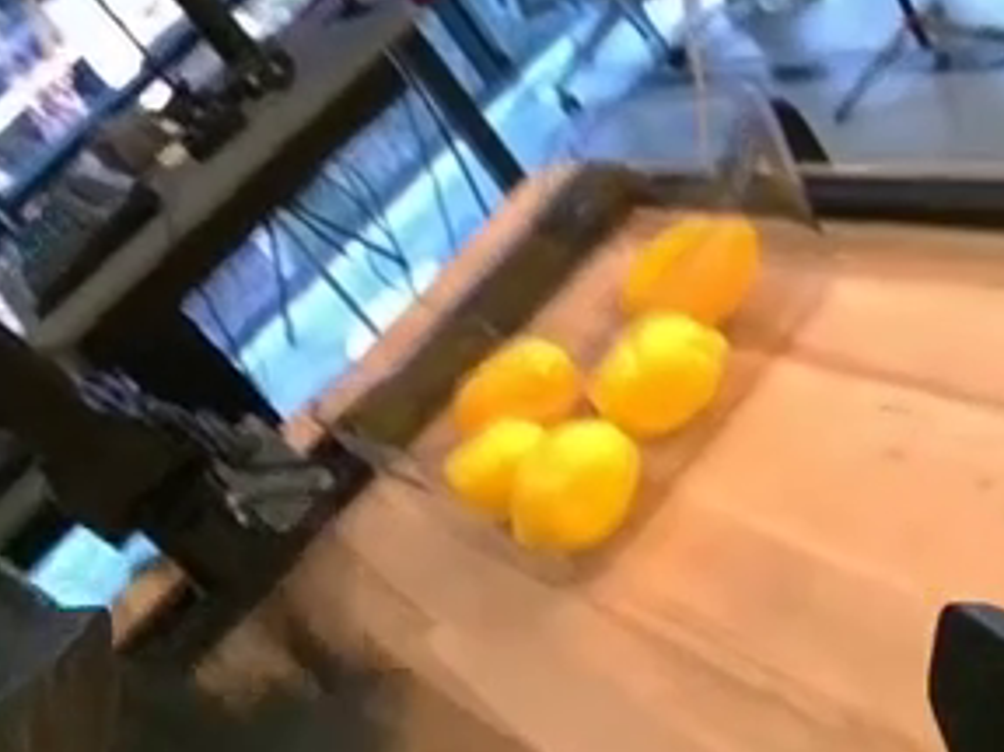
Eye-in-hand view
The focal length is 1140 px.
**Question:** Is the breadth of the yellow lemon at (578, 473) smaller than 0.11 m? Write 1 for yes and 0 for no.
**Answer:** 1

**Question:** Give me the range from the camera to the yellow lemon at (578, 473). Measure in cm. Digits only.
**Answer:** 53.6

